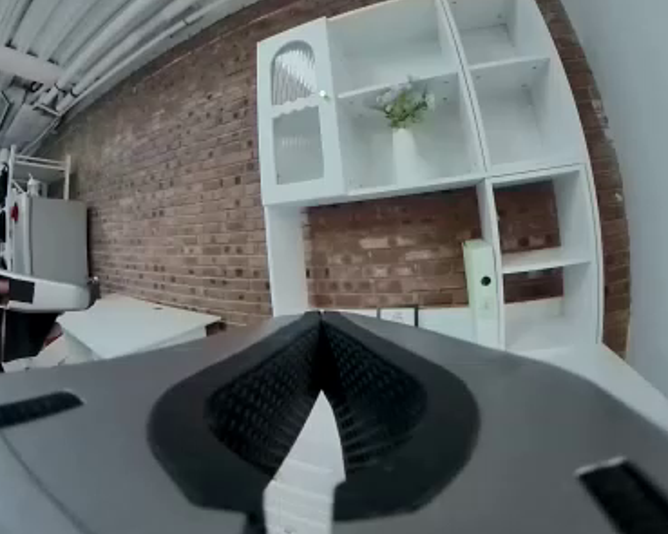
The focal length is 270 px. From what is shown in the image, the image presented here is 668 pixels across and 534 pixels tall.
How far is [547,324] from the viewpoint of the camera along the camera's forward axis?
862mm

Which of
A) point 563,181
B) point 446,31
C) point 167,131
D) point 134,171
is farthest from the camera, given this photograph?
point 134,171

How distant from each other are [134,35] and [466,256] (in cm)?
238.6

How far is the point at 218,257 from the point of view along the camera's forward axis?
145.1 centimetres

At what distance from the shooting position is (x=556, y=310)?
2.903 ft

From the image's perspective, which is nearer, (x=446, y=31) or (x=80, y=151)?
(x=446, y=31)

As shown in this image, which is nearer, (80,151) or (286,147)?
(286,147)

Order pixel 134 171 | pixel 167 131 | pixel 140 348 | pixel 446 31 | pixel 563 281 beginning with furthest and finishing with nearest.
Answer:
pixel 134 171, pixel 167 131, pixel 140 348, pixel 563 281, pixel 446 31

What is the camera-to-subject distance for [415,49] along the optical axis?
83.0 centimetres

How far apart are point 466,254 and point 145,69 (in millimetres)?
2590

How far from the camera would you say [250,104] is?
1.230 m

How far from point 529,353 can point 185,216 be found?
1743mm

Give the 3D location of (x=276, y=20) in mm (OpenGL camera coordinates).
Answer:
(-324, 1353, -1093)

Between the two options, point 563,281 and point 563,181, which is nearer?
point 563,181

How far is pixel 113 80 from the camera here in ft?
5.525

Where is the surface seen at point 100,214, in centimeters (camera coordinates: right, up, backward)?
(-205.0, 32.6, -192.6)

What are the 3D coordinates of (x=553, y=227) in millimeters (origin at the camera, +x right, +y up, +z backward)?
(822, 97, -883)

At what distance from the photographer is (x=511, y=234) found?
0.944 meters

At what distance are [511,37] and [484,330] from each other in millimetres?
1058

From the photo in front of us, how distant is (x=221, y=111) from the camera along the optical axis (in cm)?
130.6

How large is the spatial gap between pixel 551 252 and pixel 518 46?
2.479ft

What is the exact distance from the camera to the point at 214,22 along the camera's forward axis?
124.2cm

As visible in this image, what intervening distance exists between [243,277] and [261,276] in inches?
4.61
